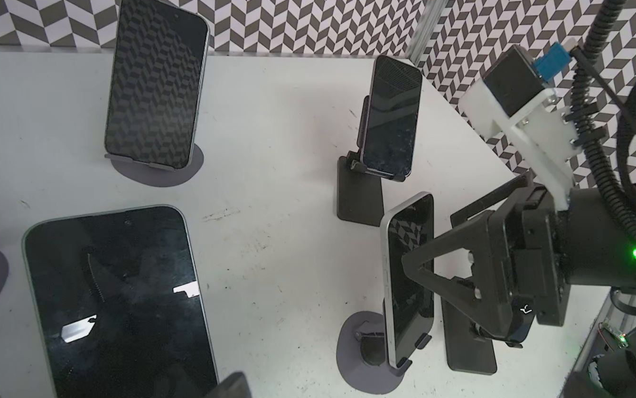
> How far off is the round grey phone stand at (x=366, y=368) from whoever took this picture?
Around 34.5 centimeters
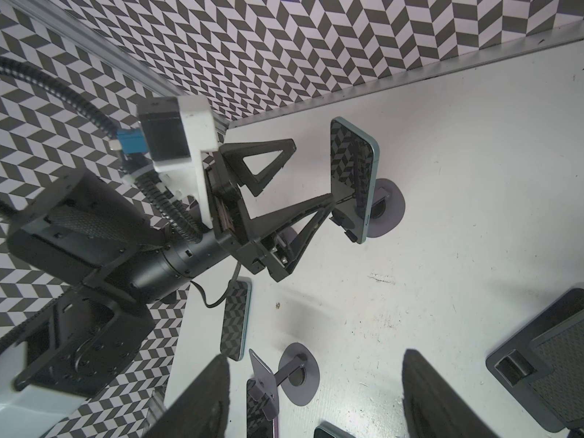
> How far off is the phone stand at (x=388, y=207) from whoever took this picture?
Around 36.0 centimeters
